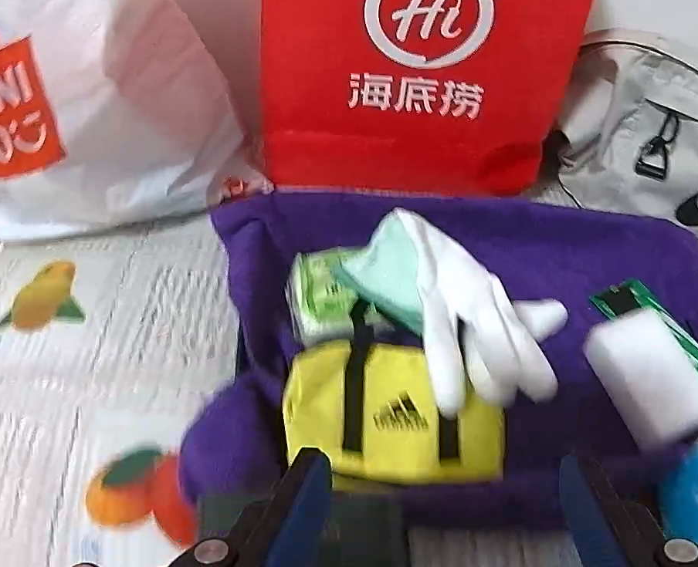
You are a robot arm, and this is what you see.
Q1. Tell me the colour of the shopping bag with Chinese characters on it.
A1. Red with white lettering

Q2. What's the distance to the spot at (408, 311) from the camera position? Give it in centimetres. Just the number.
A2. 24.4

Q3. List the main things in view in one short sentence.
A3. A glove, an Adidas bag, a green and white packet and a white block are in a container lined with purple cloth, with two shopping bags and a pale backpack behind it.

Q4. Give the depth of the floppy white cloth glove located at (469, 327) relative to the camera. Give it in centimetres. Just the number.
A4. 20.8

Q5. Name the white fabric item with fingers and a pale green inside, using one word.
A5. Glove

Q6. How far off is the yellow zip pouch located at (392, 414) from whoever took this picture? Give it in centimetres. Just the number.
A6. 22.5

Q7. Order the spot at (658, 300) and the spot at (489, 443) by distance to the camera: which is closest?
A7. spot at (489, 443)

